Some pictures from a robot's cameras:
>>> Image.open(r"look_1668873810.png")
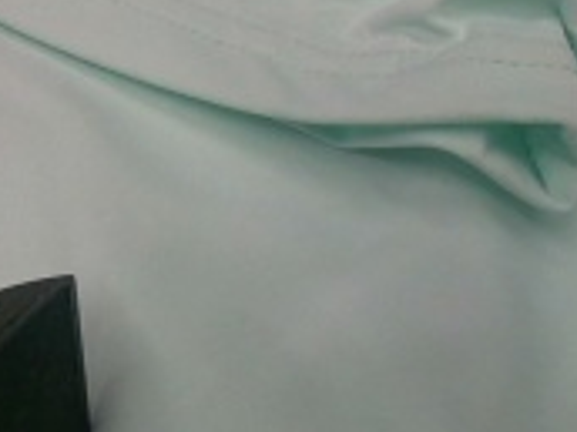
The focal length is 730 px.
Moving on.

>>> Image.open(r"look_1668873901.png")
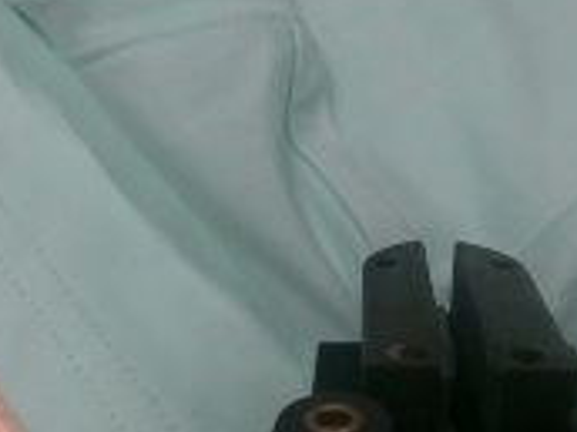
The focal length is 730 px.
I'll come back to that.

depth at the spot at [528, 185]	12.1 centimetres.
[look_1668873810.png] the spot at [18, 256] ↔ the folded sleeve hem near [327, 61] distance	4.9 centimetres.
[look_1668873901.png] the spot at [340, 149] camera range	12.8 centimetres.
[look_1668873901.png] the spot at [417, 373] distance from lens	7.2 centimetres.
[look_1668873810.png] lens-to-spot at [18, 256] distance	9.7 centimetres.
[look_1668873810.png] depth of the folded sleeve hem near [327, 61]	10.3 centimetres.
